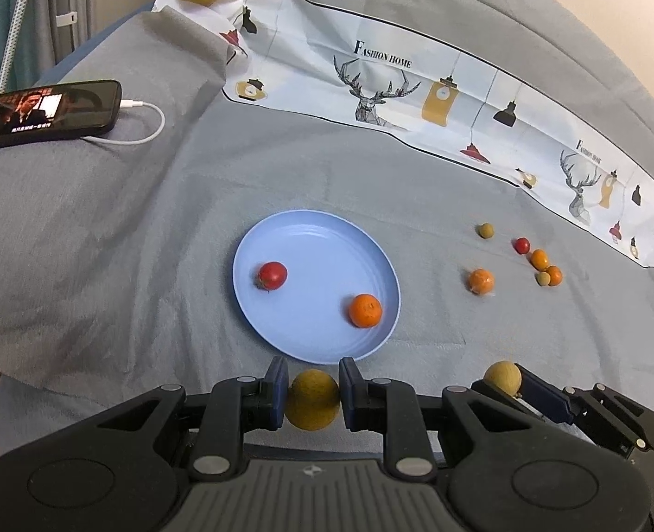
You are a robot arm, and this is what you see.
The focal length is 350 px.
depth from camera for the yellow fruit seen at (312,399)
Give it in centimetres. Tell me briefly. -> Roughly 12.1 cm from the viewpoint.
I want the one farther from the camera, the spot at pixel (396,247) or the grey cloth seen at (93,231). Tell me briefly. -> The spot at pixel (396,247), I'd say.
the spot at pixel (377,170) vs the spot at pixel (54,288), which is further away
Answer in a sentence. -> The spot at pixel (377,170) is further.
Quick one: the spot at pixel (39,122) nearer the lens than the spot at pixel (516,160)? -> Yes.
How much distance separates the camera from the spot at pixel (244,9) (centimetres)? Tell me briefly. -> 48.5 cm from the camera.
